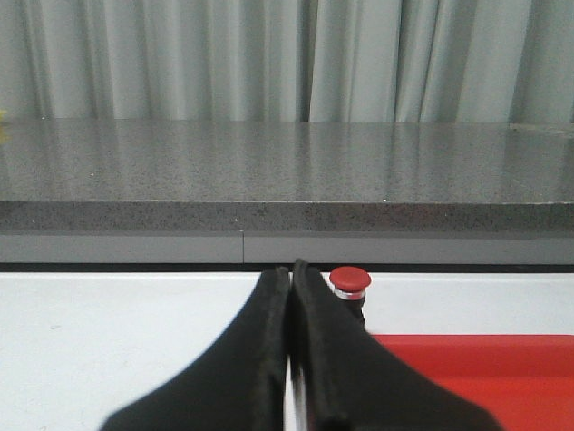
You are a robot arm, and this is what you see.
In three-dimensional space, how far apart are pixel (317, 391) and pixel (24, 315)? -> about 51.3cm
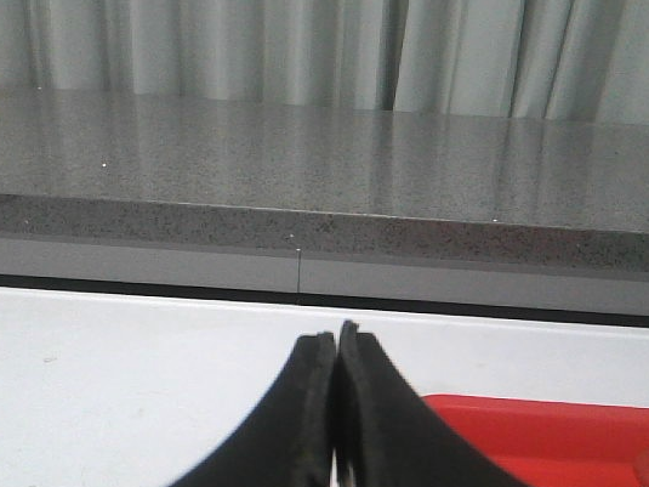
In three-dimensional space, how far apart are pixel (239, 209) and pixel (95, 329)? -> about 16.1cm
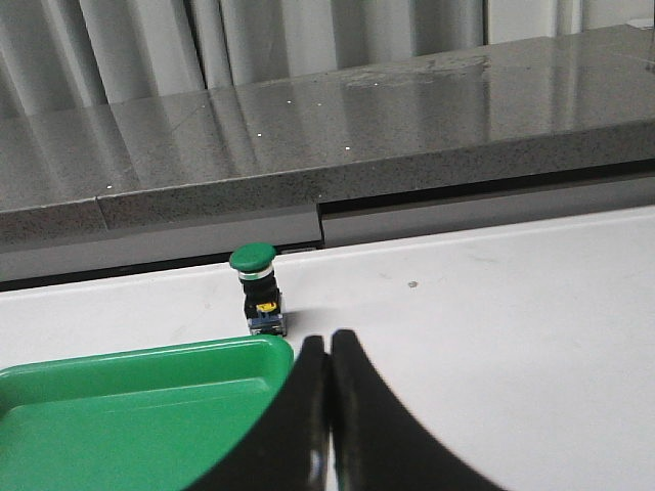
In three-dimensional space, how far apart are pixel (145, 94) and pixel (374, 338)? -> about 95.4cm
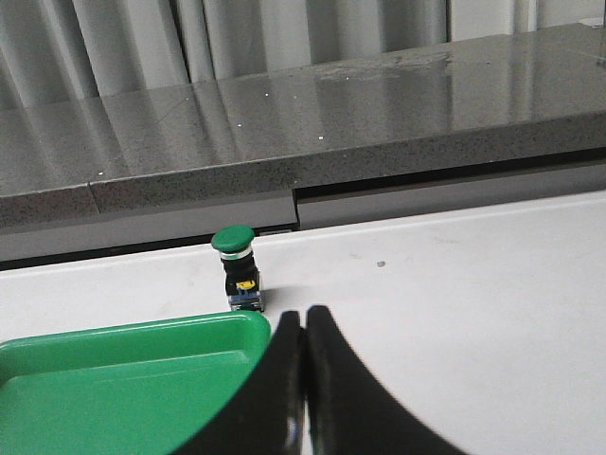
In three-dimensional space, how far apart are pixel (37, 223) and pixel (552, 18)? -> about 108.5cm
